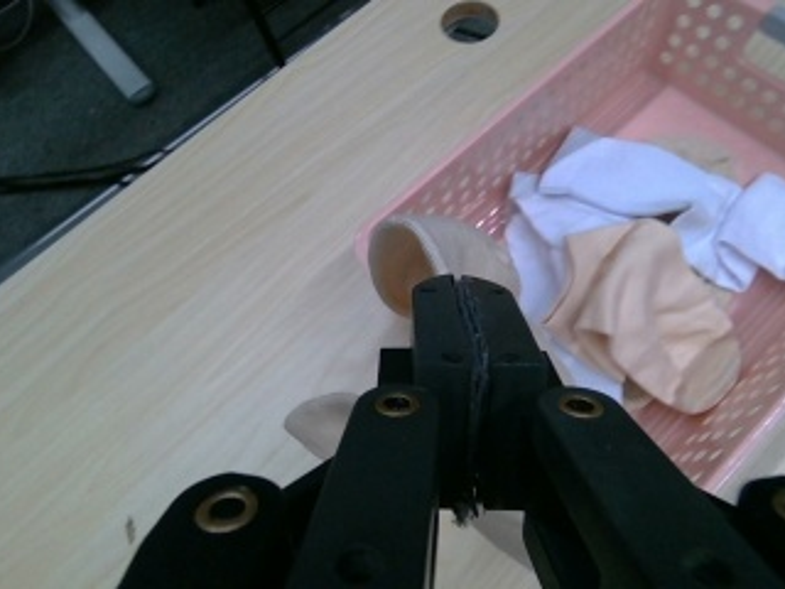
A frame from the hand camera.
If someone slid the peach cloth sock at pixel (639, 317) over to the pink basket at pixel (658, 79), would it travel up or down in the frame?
up
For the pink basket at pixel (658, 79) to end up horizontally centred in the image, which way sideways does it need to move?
left
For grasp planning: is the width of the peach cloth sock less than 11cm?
Yes.
